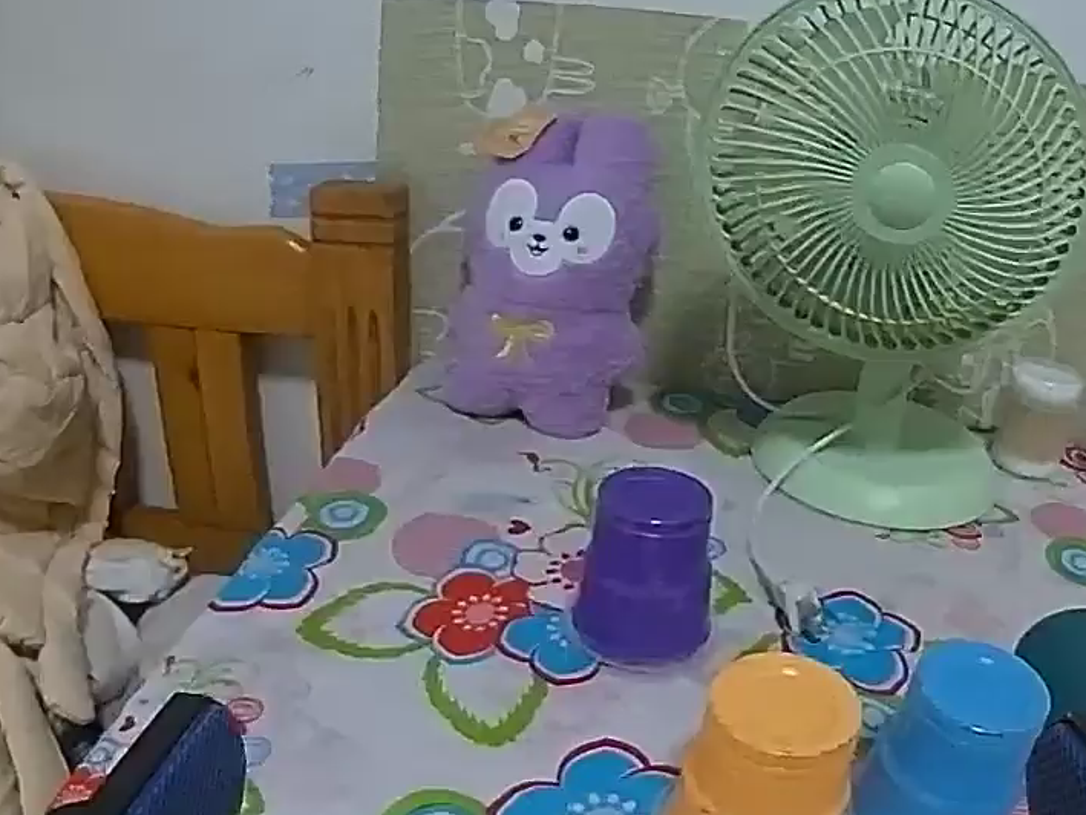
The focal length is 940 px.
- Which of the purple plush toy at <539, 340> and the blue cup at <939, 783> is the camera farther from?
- The farther one is the purple plush toy.
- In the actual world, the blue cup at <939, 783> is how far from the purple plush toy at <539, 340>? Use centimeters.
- Roughly 40.7 cm in a straight line.
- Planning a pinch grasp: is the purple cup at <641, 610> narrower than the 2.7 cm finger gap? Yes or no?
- No
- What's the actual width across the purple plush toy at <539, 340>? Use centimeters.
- Something like 12.2 cm.
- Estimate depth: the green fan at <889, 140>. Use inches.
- The camera is 17.7 in from the green fan at <889, 140>.
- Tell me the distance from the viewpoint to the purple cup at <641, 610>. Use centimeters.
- Roughly 42.2 cm.
